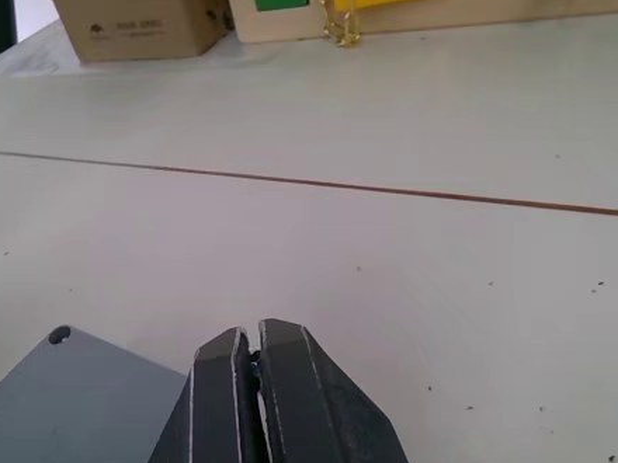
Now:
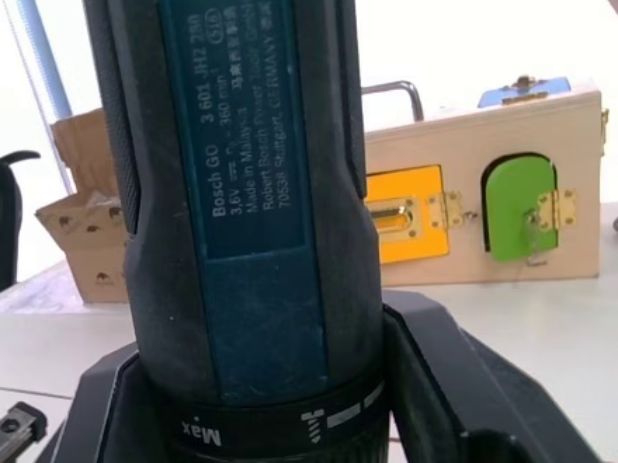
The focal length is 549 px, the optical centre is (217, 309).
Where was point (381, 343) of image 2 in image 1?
moved
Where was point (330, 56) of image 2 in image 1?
out of view
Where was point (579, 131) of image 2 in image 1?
out of view
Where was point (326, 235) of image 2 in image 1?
moved
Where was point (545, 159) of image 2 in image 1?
out of view
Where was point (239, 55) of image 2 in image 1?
out of view
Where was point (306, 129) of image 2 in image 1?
moved
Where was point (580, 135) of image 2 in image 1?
out of view
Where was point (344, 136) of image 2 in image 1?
moved
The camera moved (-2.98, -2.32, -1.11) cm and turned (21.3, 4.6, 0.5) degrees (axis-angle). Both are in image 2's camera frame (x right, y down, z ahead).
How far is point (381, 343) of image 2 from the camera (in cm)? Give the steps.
Same point in image 1: it moved, so can't triangulate
Depth ~ 8.0 cm
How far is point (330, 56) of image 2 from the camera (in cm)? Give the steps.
Same point in image 1: out of view, so can't triangulate
Depth ~ 6.3 cm
